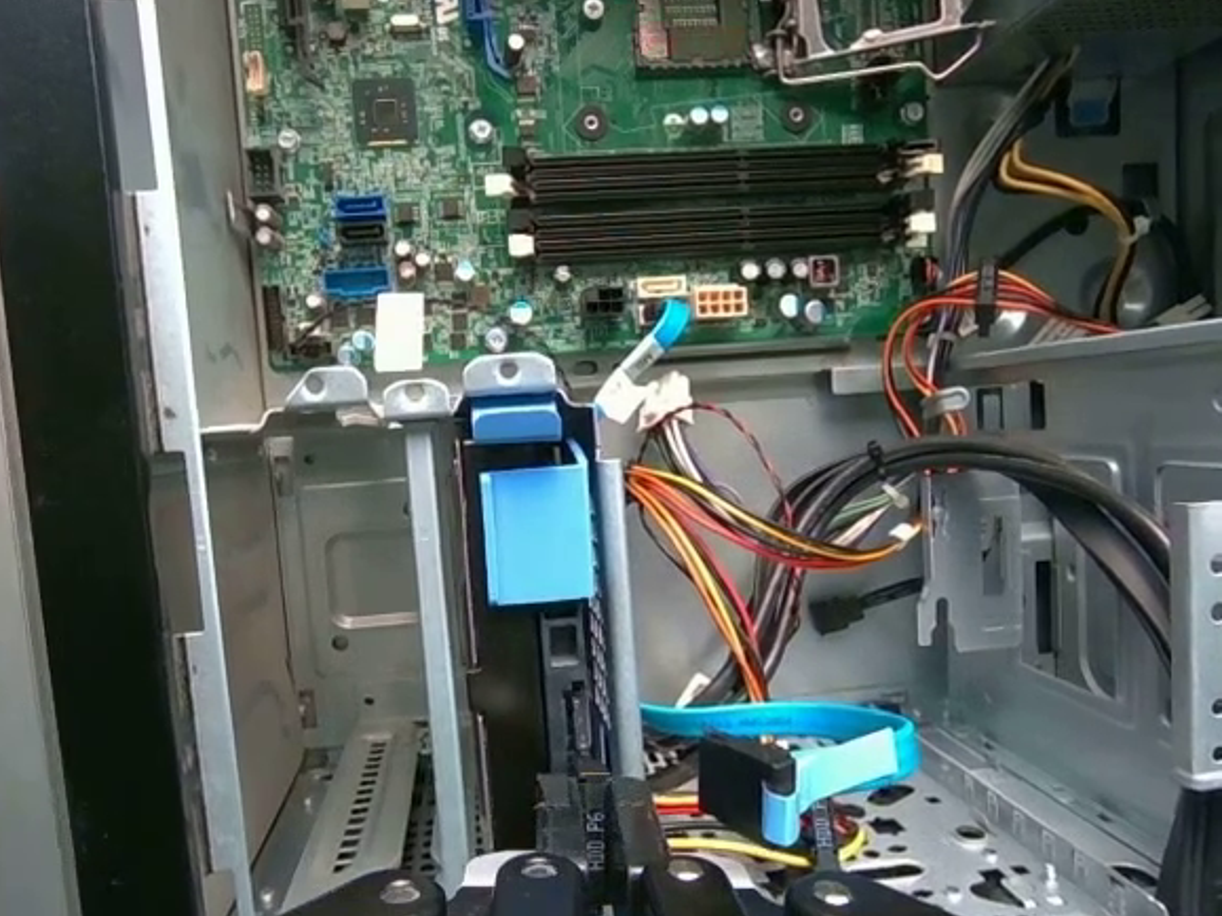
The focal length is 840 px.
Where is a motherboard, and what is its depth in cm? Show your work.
Position in the image: (501, 159)
Opposite edges: (245, 170), (936, 170)
Span in the image = 936 − 245 = 691 px
True span ≈ 24.0 cm
Distance = focal length × true span ÷ span in the image = 840 × 24.0 ÷ 691 = 29.2 cm
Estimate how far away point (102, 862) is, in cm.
14.2
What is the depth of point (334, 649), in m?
0.316
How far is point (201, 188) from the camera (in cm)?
23.7
